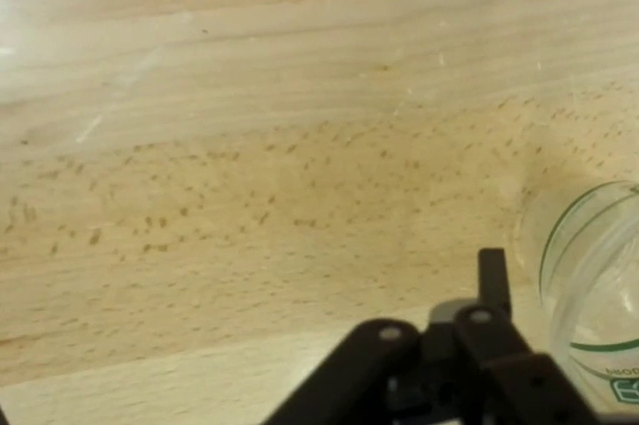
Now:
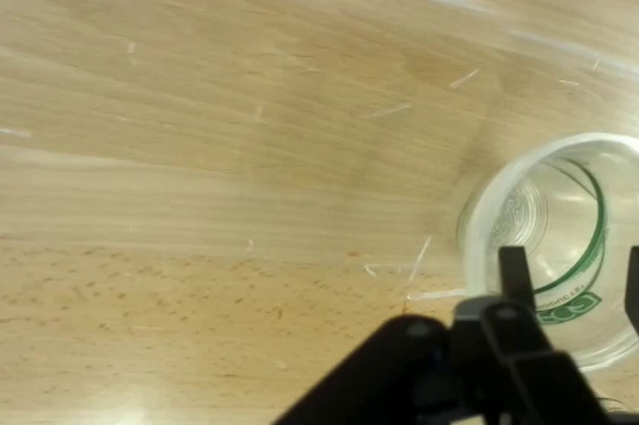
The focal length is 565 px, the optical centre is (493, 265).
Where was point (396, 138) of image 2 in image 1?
out of view
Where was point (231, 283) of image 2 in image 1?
out of view
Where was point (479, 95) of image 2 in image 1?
out of view
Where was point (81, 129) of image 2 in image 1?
out of view
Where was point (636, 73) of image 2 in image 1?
out of view
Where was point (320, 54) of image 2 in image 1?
out of view
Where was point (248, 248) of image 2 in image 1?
out of view
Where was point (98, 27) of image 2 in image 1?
out of view
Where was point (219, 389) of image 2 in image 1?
out of view
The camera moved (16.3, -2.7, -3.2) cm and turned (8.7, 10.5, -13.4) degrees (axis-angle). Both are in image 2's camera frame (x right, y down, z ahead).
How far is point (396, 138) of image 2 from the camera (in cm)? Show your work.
Match in image 1: out of view, so can't triangulate
Depth by eye ≈ 29.8 cm
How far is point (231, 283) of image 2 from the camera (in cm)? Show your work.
Match in image 1: out of view, so can't triangulate
Depth by eye ≈ 29.1 cm
